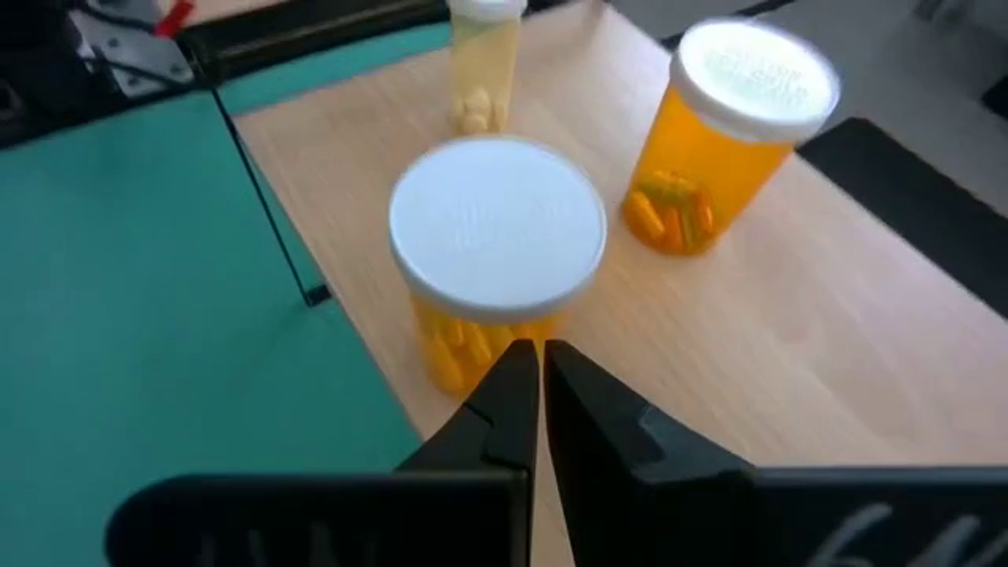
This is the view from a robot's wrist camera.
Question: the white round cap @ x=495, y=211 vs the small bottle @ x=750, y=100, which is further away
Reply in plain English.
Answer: Of the white round cap @ x=495, y=211 and the small bottle @ x=750, y=100, the more distant from the viewpoint is the small bottle.

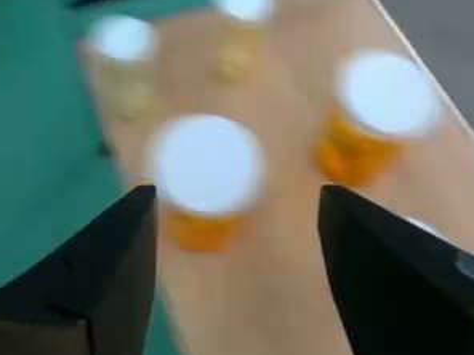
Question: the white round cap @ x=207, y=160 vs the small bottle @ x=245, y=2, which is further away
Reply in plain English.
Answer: Of the white round cap @ x=207, y=160 and the small bottle @ x=245, y=2, the more distant from the viewpoint is the small bottle.

